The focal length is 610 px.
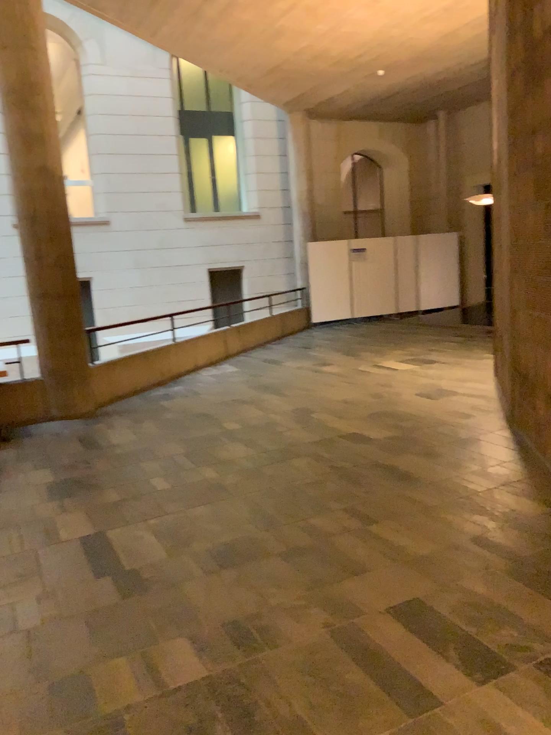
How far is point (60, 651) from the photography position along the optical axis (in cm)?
262

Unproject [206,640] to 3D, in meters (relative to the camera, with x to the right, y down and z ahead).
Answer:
(-0.30, 1.17, 2.60)

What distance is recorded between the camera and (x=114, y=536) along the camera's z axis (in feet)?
12.1

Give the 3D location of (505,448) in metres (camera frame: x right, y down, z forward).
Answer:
(1.75, 0.63, 4.68)

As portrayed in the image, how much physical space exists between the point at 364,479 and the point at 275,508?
75 centimetres

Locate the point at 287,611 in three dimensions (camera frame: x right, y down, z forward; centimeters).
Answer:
(5, 111, 277)

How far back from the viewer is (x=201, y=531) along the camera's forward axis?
3.69 meters

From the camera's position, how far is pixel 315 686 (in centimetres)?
228

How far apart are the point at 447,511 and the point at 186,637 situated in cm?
180

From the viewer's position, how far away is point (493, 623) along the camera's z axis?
8.44 ft

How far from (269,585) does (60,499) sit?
2.07 metres

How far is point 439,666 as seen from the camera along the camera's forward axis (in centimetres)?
234

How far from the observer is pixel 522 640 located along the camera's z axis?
2447 mm

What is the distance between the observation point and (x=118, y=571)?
3.27 meters

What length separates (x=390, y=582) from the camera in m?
2.95
